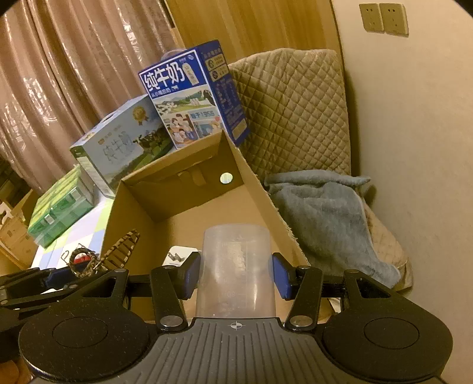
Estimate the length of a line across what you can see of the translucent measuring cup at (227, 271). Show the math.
Physical size ≈ 4.2 cm
Opposite edges: (200, 271), (272, 271)
Apparent size = 272 − 200 = 72 px
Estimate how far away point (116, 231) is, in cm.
29.2
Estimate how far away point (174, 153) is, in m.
0.364
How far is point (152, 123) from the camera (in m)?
0.610
